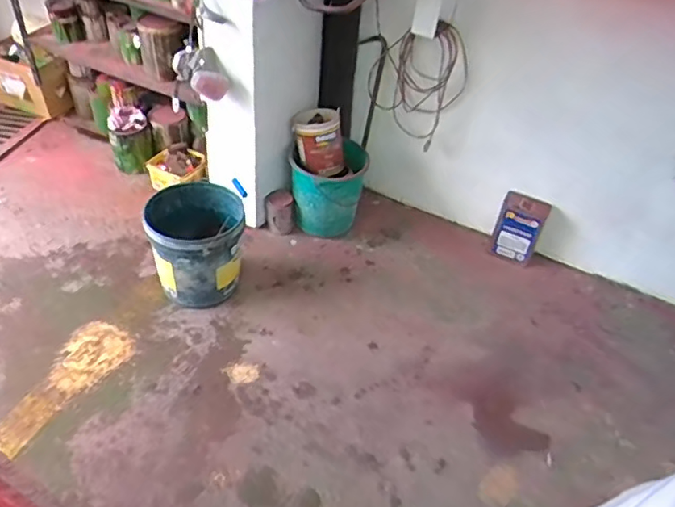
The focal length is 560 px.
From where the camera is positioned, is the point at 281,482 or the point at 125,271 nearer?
the point at 281,482

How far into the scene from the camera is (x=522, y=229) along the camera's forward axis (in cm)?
218.2

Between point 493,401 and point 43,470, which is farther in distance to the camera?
point 493,401

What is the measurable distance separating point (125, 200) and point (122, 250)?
33.0 centimetres

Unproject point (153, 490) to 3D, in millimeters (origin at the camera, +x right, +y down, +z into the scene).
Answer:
(-476, 612, 1437)

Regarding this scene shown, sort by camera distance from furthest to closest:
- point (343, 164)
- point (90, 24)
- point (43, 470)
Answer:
point (90, 24) > point (343, 164) > point (43, 470)

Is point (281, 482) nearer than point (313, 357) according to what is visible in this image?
Yes

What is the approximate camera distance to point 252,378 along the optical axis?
1.70m

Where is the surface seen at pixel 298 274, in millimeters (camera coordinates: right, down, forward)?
(-144, 77, 2073)

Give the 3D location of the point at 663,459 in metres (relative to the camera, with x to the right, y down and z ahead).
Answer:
(0.941, 0.595, 1.606)

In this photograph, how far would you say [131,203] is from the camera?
2.33 meters

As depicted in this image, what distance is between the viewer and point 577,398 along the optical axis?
181.3cm

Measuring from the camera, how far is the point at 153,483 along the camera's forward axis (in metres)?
1.45

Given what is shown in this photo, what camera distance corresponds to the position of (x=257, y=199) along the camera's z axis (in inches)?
86.30

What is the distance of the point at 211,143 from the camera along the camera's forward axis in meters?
2.06

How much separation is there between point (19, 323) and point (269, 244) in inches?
34.94

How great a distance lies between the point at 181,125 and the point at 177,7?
1.798 ft

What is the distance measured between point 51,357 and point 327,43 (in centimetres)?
157.5

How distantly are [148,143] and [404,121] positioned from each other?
3.692 ft

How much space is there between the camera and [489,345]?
1876mm

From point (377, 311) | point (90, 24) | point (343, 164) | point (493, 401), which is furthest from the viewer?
point (90, 24)

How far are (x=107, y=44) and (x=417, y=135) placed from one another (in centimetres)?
140.0

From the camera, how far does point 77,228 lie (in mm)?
2138
